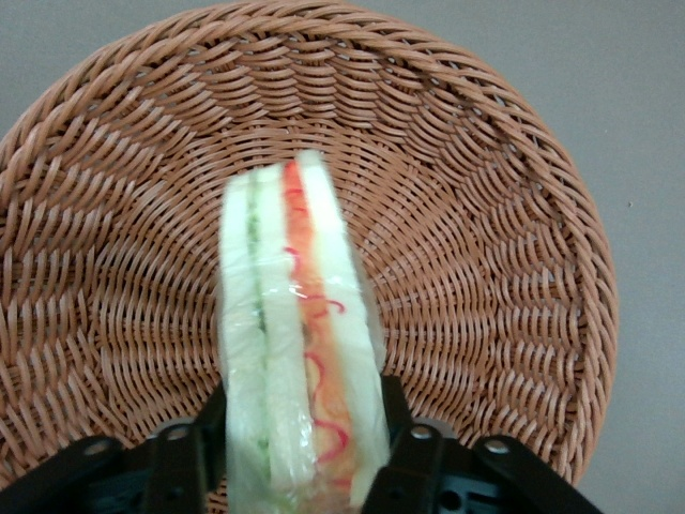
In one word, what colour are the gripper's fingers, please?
Black
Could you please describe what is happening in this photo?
A black two-fingered gripper is holding what looks like a plastic-wrapped sandwich, with layers of white bread and a red and orange filling. Below it is a round, woven brown basket, which appears to be empty. The basket rests on a plain grey surface.
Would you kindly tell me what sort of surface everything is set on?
Everything is set on a plain, smooth grey surface.
does pixel (35, 210) sit further than 100 mm away from the lens
(yes/no)
yes
